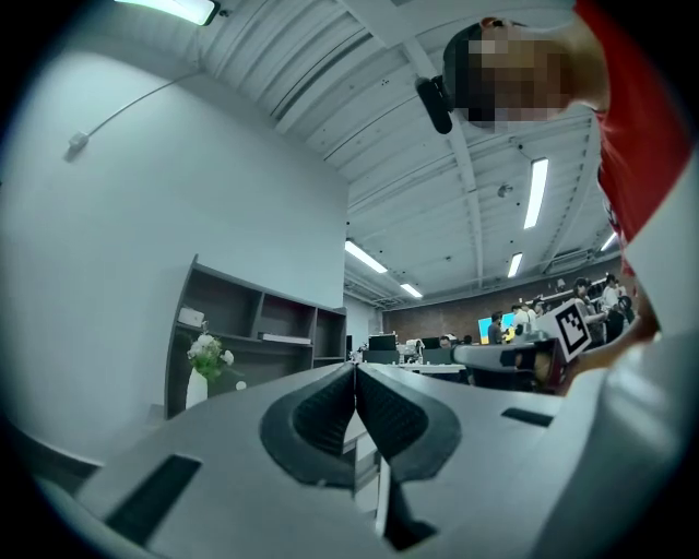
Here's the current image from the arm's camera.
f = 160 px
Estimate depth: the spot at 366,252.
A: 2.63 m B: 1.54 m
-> A
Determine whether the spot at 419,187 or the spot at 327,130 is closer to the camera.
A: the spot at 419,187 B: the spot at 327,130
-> B
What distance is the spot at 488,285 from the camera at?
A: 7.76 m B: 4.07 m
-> B
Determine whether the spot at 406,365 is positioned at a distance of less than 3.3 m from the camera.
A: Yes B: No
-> A
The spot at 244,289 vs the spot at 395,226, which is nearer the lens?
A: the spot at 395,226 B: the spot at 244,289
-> B
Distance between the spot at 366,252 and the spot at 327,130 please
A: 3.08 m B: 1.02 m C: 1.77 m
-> C
